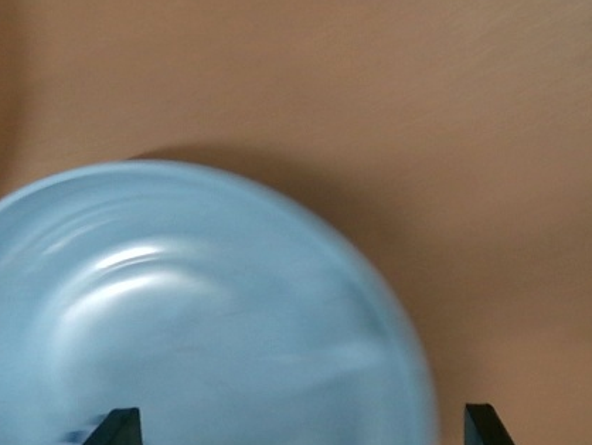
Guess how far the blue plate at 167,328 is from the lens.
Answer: about 0.220 meters
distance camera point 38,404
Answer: about 0.233 meters
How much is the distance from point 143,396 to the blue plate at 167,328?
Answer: about 0.031 meters
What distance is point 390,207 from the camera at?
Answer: about 0.203 meters
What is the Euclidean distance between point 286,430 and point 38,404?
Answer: about 0.103 meters
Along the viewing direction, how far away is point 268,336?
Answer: about 0.214 meters
